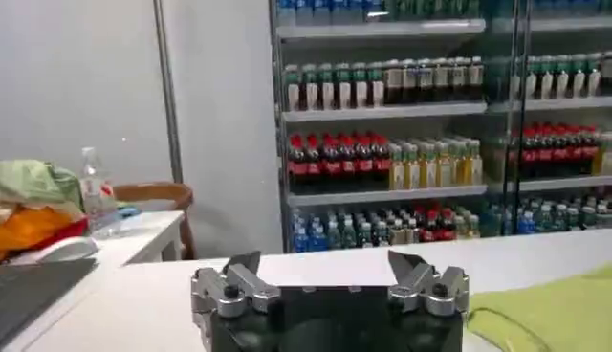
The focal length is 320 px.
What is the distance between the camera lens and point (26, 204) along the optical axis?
745 millimetres

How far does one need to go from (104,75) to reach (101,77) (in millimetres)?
20

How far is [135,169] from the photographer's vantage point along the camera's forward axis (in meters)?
1.88

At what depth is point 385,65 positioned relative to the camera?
1.35 metres

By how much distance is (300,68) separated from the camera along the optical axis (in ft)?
4.36

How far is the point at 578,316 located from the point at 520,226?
125.3 centimetres

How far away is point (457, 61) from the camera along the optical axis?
1.35m

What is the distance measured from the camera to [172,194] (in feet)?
5.33

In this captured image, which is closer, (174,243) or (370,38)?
(174,243)

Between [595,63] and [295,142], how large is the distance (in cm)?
138.0

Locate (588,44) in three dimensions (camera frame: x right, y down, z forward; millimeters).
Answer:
(1414, -680, 1578)

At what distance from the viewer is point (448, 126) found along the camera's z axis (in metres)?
1.70

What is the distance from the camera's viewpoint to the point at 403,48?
1.56 metres

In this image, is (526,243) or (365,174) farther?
(365,174)

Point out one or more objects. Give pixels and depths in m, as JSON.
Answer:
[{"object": "T-shirt", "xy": [555, 312], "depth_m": 0.413}]

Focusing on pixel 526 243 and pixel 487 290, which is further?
pixel 526 243

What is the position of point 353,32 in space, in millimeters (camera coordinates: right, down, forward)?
(191, -610, 1297)

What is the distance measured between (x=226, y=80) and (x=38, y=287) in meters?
1.48
